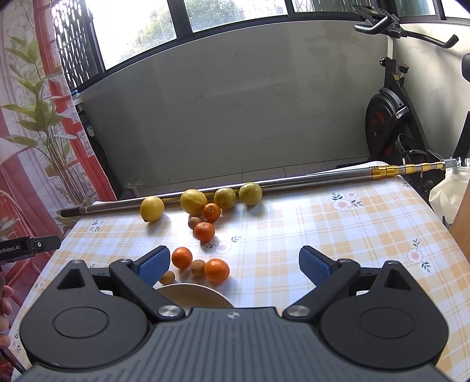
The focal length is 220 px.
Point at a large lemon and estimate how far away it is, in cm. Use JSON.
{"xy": [152, 209], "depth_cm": 46.4}
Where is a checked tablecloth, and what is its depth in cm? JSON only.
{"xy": [323, 223], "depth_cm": 36.1}
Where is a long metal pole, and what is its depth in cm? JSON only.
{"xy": [293, 179], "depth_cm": 45.9}
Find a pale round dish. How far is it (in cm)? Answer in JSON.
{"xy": [194, 295], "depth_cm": 28.4}
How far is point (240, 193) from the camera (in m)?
0.45
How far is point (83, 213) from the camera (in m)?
0.59
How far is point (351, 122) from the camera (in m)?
1.26
